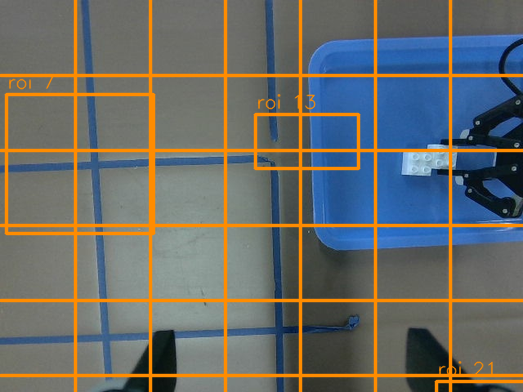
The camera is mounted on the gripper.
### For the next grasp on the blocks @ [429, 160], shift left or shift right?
I'm going with right.

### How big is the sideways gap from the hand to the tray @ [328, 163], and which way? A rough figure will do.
7 cm to the right or so.

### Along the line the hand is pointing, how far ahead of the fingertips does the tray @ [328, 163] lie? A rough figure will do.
About 36 cm, forward only.

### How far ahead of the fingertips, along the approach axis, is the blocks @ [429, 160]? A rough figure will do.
That'd be 34 cm.

